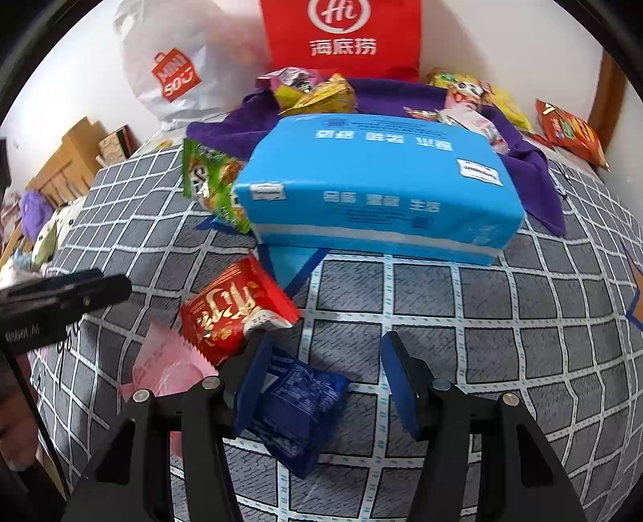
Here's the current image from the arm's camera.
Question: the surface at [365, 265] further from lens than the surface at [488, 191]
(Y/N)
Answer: Y

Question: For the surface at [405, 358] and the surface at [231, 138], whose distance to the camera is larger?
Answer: surface at [231, 138]

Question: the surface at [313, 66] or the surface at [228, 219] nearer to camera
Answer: surface at [228, 219]

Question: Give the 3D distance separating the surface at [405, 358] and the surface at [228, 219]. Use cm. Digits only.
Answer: 14.7

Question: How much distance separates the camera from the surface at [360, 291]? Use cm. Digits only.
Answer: 13.8

